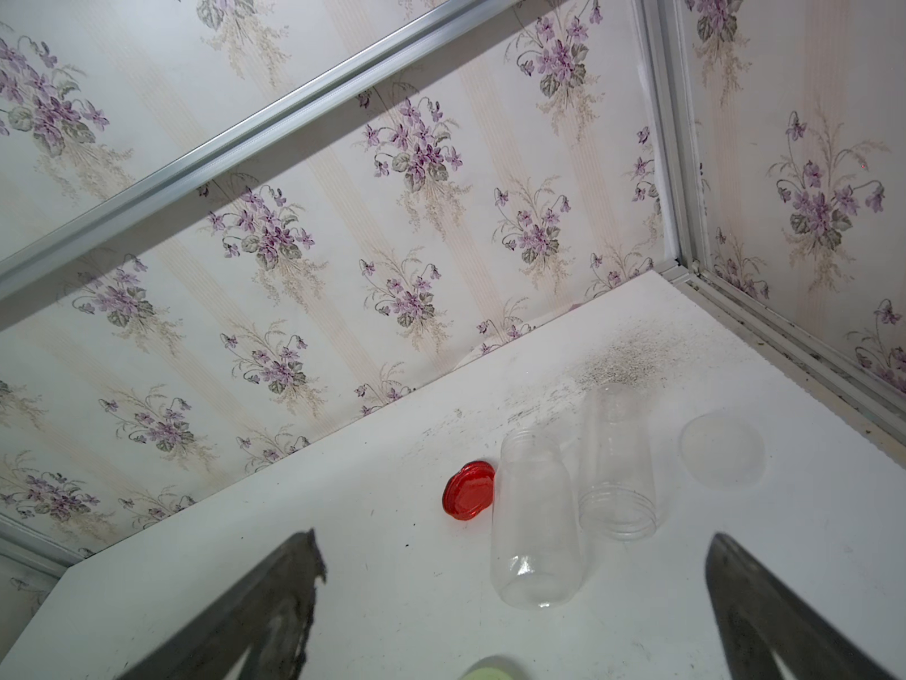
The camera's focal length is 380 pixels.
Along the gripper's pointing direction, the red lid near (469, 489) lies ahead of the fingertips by 25.2 centimeters.
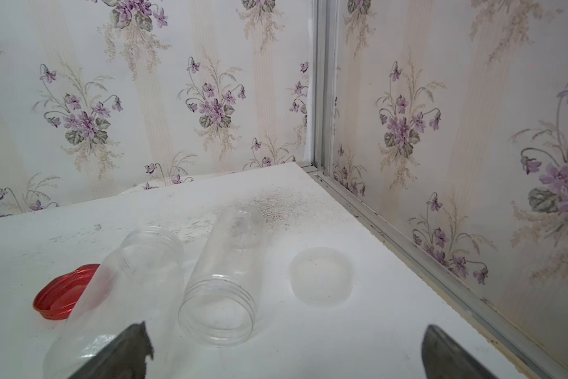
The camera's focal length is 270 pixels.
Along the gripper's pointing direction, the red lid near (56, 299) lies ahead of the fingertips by 12.7 centimeters.
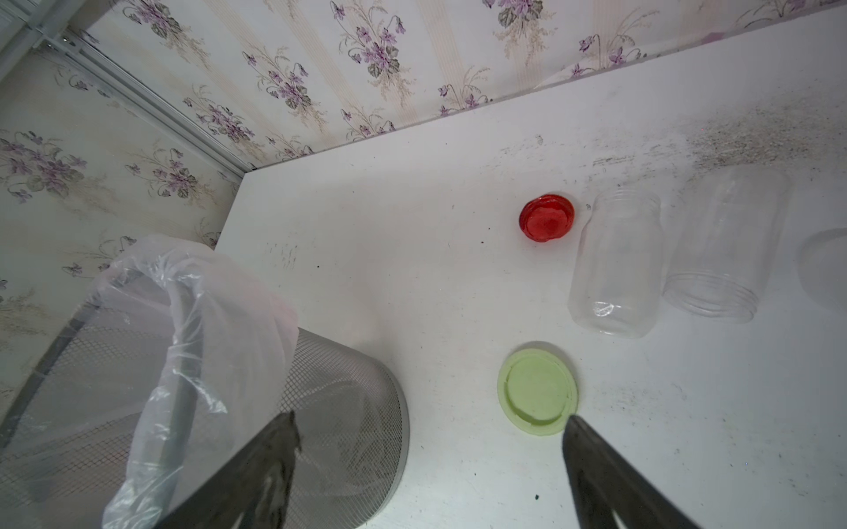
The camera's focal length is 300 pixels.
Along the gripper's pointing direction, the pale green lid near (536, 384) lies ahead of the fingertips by 16.8 centimeters.
